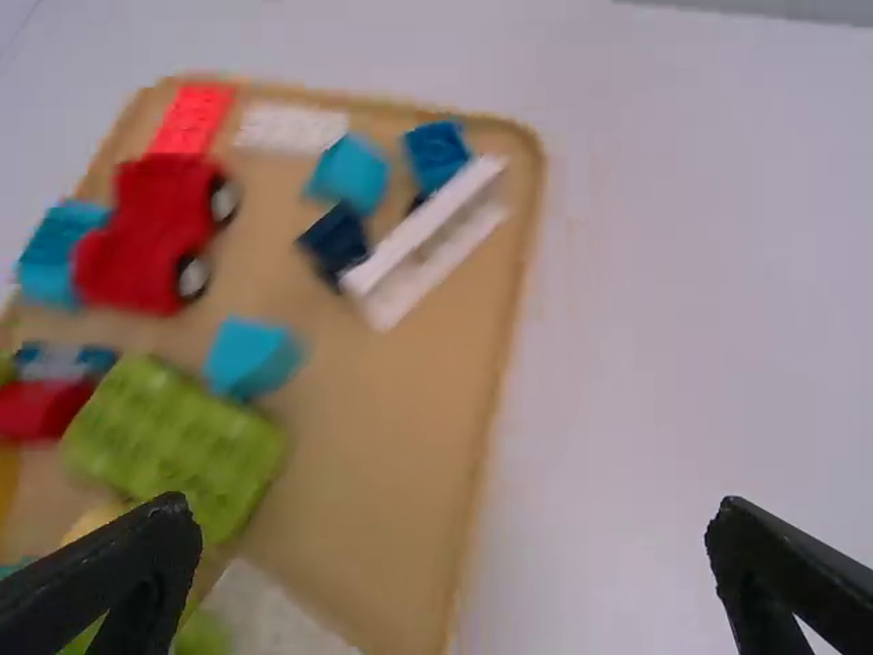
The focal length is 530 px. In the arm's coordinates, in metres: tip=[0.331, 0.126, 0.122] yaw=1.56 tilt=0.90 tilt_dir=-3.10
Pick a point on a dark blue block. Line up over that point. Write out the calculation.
Dark blue block: pixel (333, 244)
Spot straight below the gripper: (474, 559)
Error right in the picture ≈ -0.065 m
Error up in the picture ≈ 0.141 m
Picture right, in the arm's axes = (cos(yaw), sin(yaw)) = (cos(1.56), sin(1.56)) = (0.011, 1.000)
Picture up, in the arm's axes = (-sin(yaw), cos(yaw)) = (-1.000, 0.011)
Move = error right × picture right + error up × picture up = -0.065 × (0.011, 1.000) + 0.141 × (-1.000, 0.011) = (-0.142, -0.063) m
New position = tip + move = (0.331, 0.126) + (-0.142, -0.063) = (0.189, 0.063) m
Distance to move = √((-0.142)² + (-0.063)²) = 0.155 m
Lined up already (within 0.02 m)? 0.155 ≥ 0.02, so no
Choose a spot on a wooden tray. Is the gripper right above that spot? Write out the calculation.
Wooden tray: pixel (411, 450)
Spot straight below the gripper: (474, 559)
Error right in the picture ≈ -0.029 m
Error up in the picture ≈ 0.048 m
Picture right, in the arm's axes = (cos(yaw), sin(yaw)) = (cos(1.56), sin(1.56)) = (0.011, 1.000)
Picture up, in the arm's axes = (-sin(yaw), cos(yaw)) = (-1.000, 0.011)
Move = error right × picture right + error up × picture up = -0.029 × (0.011, 1.000) + 0.048 × (-1.000, 0.011) = (-0.048, -0.028) m
New position = tip + move = (0.331, 0.126) + (-0.048, -0.028) = (0.283, 0.098) m
Distance to move = √((-0.048)² + (-0.028)²) = 0.056 m
Lined up (within 0.02 m)? 0.056 ≥ 0.02, so no
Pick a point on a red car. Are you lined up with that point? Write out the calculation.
Red car: pixel (153, 232)
Spot straight below the gripper: (474, 559)
Error right in the picture ≈ -0.165 m
Error up in the picture ≈ 0.157 m
Picture right, in the arm's axes = (cos(yaw), sin(yaw)) = (cos(1.56), sin(1.56)) = (0.011, 1.000)
Picture up, in the arm's axes = (-sin(yaw), cos(yaw)) = (-1.000, 0.011)
Move = error right × picture right + error up × picture up = -0.165 × (0.011, 1.000) + 0.157 × (-1.000, 0.011) = (-0.159, -0.163) m
New position = tip + move = (0.331, 0.126) + (-0.159, -0.163) = (0.172, -0.037) m
Distance to move = √((-0.159)² + (-0.163)²) = 0.228 m
Lined up (within 0.02 m)? 0.228 ≥ 0.02, so no
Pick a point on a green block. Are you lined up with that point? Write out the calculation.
Green block: pixel (169, 435)
Spot straight below the gripper: (474, 559)
Error right in the picture ≈ -0.135 m
Error up in the picture ≈ 0.050 m
Picture right, in the arm's axes = (cos(yaw), sin(yaw)) = (cos(1.56), sin(1.56)) = (0.011, 1.000)
Picture up, in the arm's axes = (-sin(yaw), cos(yaw)) = (-1.000, 0.011)
Move = error right × picture right + error up × picture up = -0.135 × (0.011, 1.000) + 0.050 × (-1.000, 0.011) = (-0.051, -0.134) m
New position = tip + move = (0.331, 0.126) + (-0.051, -0.134) = (0.280, -0.008) m
Distance to move = √((-0.051)² + (-0.134)²) = 0.143 m
Lined up (within 0.02 m)? 0.143 ≥ 0.02, so no
